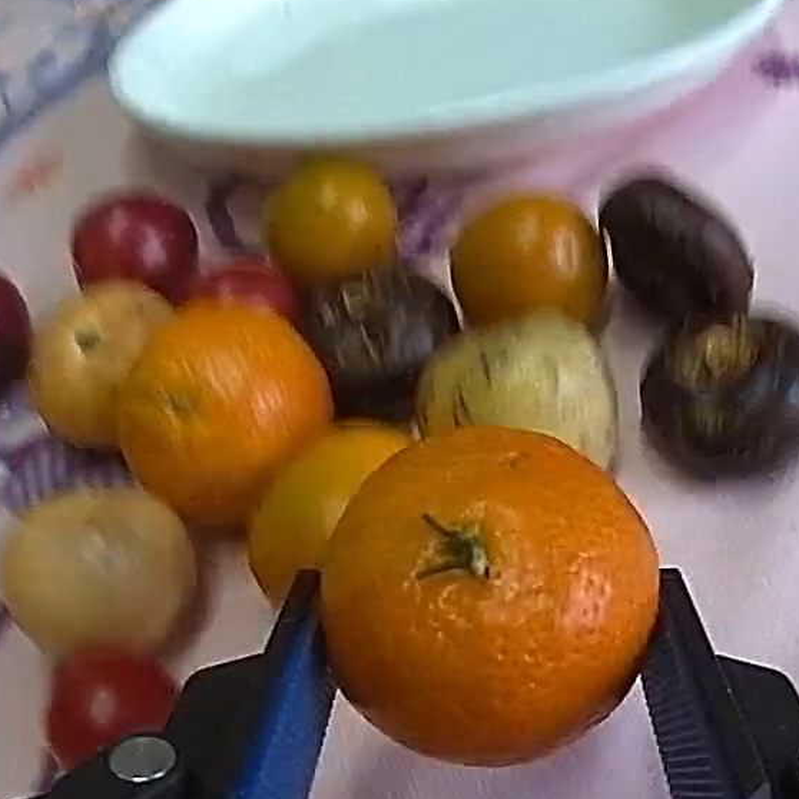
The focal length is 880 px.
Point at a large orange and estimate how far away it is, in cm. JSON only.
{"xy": [490, 580], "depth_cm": 9.8}
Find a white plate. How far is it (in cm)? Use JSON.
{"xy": [474, 30], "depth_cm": 34.7}
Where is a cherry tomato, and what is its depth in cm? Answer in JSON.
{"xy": [109, 696], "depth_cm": 13.8}
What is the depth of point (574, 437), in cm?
16.3
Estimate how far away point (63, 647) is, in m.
0.152
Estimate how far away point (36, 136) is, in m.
0.364
